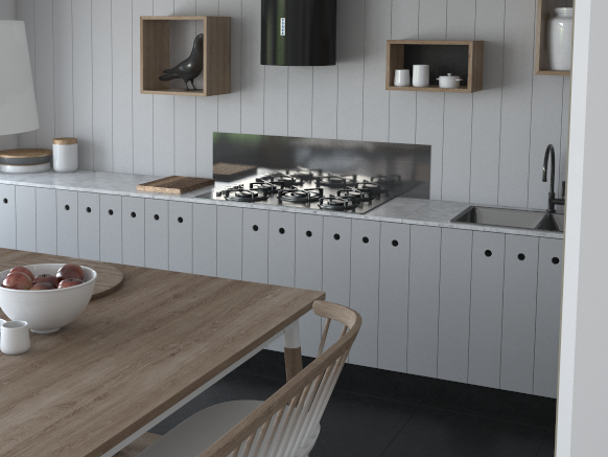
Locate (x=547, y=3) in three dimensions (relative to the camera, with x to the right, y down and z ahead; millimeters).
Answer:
(1207, -1112, 4528)

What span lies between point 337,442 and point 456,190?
1545 mm

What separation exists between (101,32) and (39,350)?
346cm

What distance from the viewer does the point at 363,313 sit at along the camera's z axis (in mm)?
4726

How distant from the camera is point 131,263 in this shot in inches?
206

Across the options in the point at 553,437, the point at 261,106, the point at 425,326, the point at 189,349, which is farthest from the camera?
the point at 261,106

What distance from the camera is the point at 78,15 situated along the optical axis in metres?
5.75

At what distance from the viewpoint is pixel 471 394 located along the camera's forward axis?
459 centimetres

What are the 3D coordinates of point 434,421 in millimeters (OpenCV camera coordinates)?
(604, 888, 4431)

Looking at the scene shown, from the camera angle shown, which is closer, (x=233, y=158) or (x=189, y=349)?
(x=189, y=349)

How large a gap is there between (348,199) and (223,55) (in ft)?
3.74

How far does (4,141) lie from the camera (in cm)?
601

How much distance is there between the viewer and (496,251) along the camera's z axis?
4.40 meters

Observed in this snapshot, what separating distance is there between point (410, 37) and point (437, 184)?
2.66 feet

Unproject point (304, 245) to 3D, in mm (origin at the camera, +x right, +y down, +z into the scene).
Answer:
(3, 83, 4784)

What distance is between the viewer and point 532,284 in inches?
172

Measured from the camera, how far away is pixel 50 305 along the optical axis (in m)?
2.70

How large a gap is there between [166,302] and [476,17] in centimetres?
252

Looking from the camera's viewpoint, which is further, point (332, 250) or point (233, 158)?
point (233, 158)

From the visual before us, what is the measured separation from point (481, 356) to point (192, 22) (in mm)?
2546

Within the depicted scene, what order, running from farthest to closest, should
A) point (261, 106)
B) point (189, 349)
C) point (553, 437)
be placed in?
point (261, 106) > point (553, 437) > point (189, 349)

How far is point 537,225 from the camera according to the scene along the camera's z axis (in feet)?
14.5

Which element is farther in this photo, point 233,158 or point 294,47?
point 233,158
